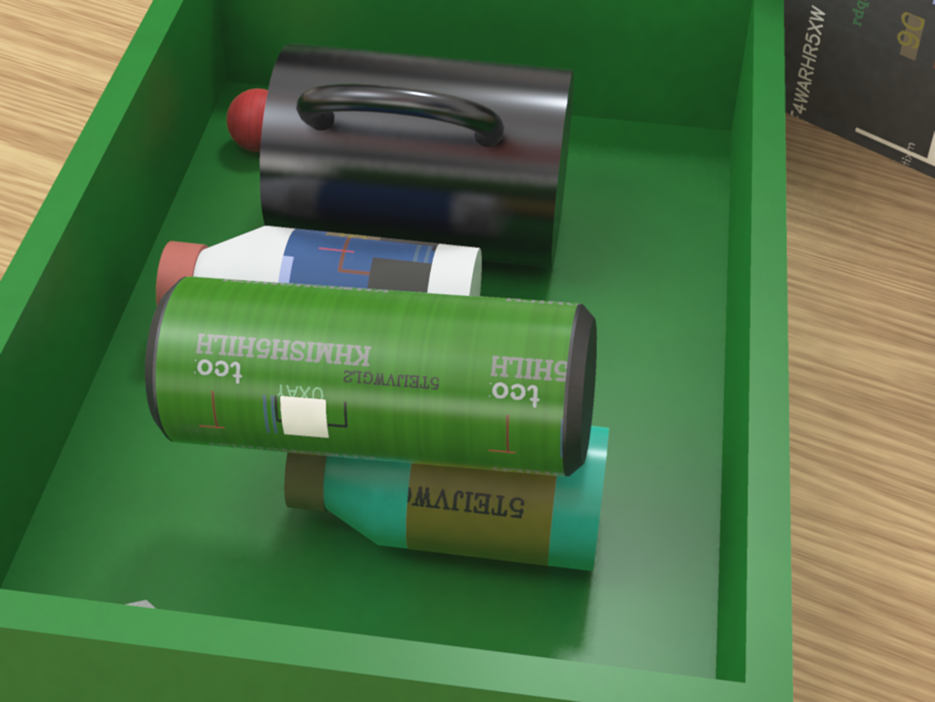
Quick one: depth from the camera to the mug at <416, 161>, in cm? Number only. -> 60.0
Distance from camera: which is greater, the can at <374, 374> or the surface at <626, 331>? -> surface at <626, 331>
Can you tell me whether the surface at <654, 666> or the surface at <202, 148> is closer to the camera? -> surface at <654, 666>
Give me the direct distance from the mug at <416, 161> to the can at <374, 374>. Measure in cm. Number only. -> 15.3
